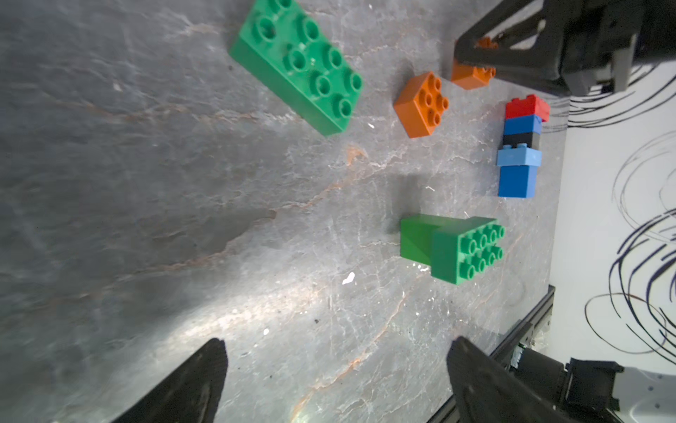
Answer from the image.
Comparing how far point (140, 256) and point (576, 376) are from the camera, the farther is point (576, 376).
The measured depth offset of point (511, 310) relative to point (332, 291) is 0.251 m.
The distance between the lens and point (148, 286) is 0.102 m.
